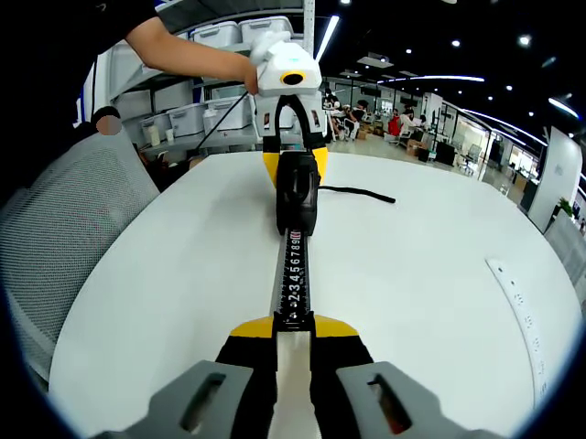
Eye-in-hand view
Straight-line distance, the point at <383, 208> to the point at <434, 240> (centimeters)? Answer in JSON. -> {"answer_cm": 9.8}
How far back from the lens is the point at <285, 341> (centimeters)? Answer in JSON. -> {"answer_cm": 12.8}
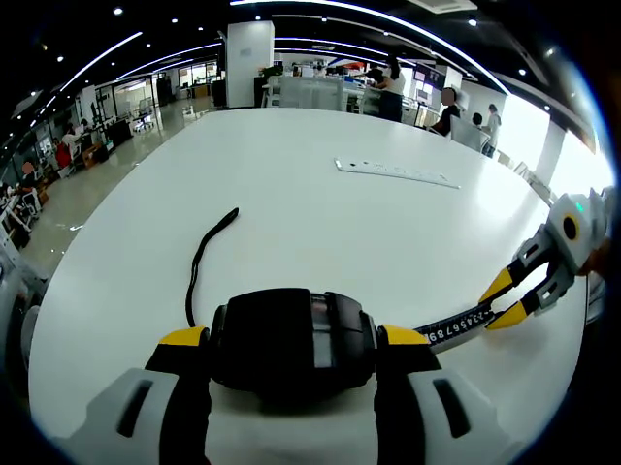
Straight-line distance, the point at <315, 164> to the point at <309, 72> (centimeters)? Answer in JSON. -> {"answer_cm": 543.0}
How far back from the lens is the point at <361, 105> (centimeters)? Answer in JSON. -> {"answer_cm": 269.5}
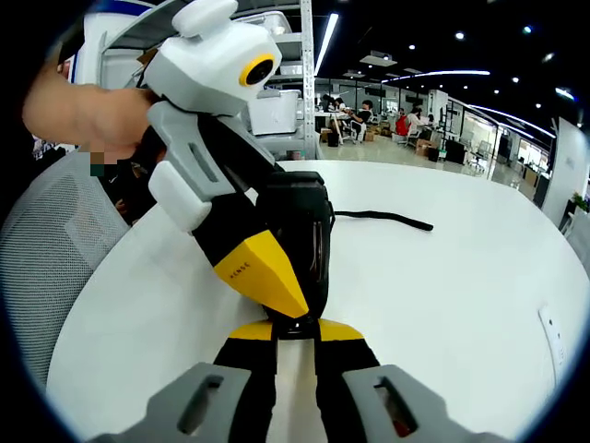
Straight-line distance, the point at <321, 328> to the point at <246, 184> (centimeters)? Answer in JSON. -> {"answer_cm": 13.0}
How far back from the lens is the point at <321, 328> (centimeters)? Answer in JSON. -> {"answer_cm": 9.2}
